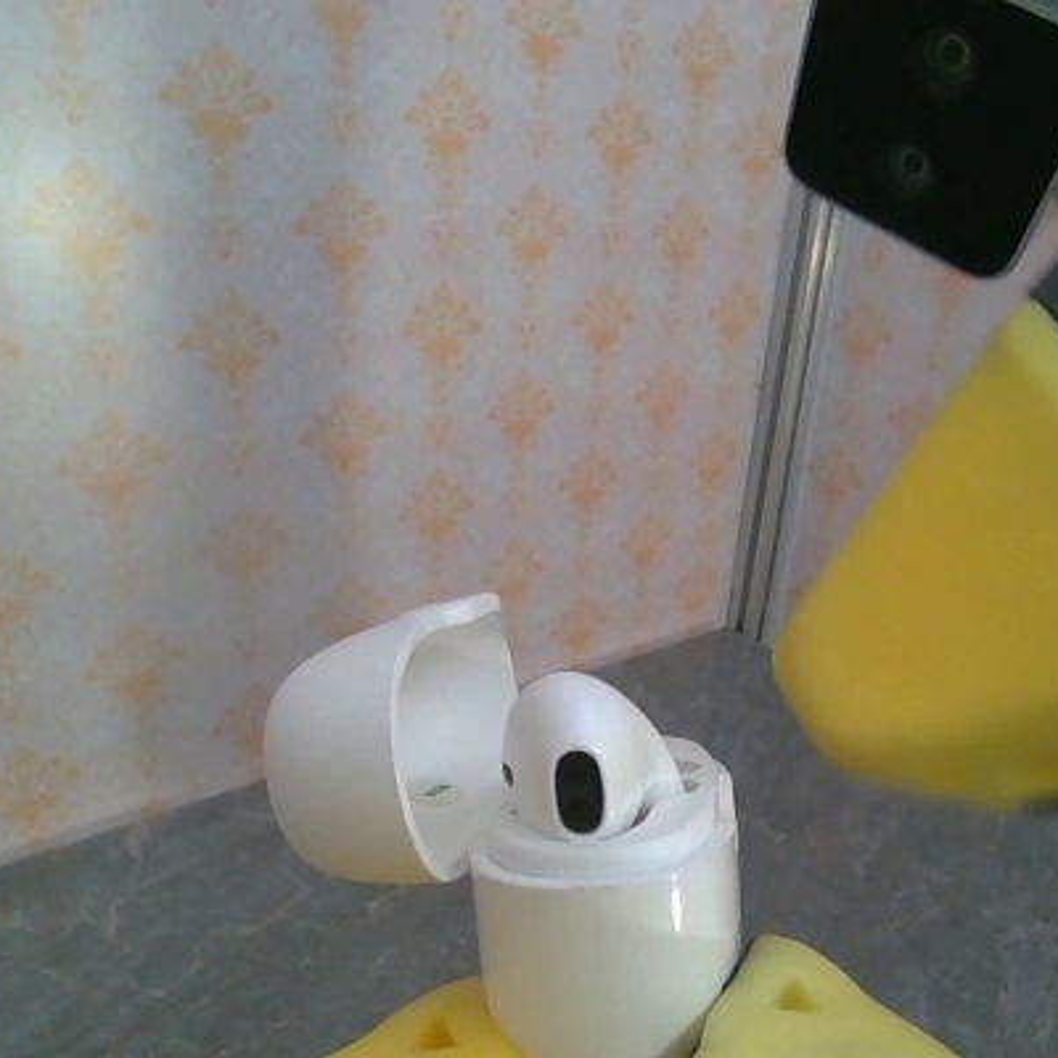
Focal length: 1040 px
Question: After rotating the image a quarter turn to the left, would the lid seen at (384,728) sit below or above the white earbud seen at (591,760)?
Answer: below

Question: Shove the lid toward the white earbud seen at (591,760): does it go right or left in this picture?
Answer: right

